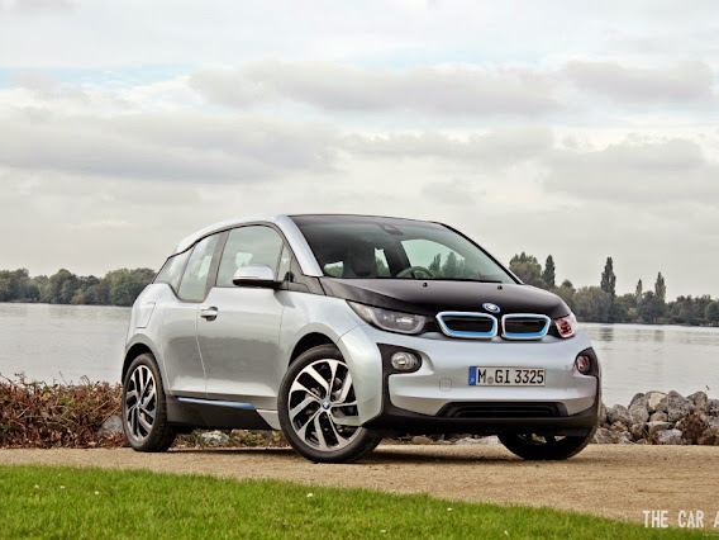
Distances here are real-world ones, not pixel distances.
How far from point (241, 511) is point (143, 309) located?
16.7 ft

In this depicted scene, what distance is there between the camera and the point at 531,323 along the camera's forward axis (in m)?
9.83

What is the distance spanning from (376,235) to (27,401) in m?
5.88

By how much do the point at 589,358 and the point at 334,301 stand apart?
78.7 inches

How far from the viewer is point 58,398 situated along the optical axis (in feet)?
49.7

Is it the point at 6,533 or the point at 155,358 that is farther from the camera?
the point at 155,358

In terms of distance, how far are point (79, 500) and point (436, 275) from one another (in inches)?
147

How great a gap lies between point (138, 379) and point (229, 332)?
1.79m

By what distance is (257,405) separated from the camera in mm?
10433

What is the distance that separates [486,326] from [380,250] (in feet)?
4.67

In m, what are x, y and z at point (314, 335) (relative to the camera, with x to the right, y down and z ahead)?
(-0.33, 0.48, 9.93)

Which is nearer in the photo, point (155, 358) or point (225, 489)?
point (225, 489)

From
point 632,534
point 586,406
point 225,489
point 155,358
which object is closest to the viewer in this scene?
point 632,534

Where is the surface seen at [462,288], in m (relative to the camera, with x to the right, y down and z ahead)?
(0.77, 0.14, 10.00)

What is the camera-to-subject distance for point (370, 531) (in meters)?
6.95

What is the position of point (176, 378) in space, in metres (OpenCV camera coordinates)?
(-1.57, 0.93, 11.53)

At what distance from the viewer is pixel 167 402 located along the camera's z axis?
11663 mm

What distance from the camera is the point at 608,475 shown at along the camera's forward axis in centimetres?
946

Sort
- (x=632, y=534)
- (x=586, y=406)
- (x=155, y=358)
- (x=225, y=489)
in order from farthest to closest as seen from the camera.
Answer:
1. (x=155, y=358)
2. (x=586, y=406)
3. (x=225, y=489)
4. (x=632, y=534)

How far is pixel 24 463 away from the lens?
10518 millimetres

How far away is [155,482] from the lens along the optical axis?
871 cm

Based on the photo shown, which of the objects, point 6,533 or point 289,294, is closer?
point 6,533

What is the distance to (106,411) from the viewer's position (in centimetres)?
1530
